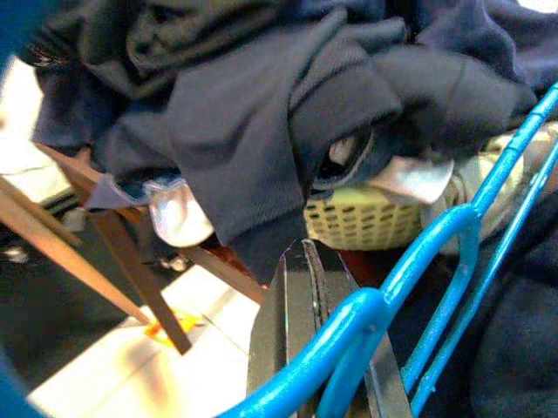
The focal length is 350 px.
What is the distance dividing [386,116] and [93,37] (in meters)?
0.153

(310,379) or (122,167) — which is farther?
(122,167)

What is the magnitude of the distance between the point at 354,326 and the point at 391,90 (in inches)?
3.43

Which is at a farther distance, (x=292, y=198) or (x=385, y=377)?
(x=292, y=198)

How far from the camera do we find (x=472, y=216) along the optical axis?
0.089 m

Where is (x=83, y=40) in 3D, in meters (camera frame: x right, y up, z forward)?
(-0.100, 0.083, 0.179)

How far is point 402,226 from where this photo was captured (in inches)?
7.70

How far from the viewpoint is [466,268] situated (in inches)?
4.67

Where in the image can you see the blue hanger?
[411, 262]

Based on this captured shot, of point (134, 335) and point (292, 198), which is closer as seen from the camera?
point (292, 198)

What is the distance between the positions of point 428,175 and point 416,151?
0.041 ft

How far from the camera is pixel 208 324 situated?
41.74 inches

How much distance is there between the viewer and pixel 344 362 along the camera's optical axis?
61mm

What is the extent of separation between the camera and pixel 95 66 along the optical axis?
18.9cm

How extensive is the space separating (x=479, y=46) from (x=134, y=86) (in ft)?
0.590

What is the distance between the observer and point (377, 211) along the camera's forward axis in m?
0.179

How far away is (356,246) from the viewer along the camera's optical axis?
22.6cm

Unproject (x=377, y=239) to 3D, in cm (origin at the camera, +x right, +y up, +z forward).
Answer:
(6.0, -2.2, 21.3)
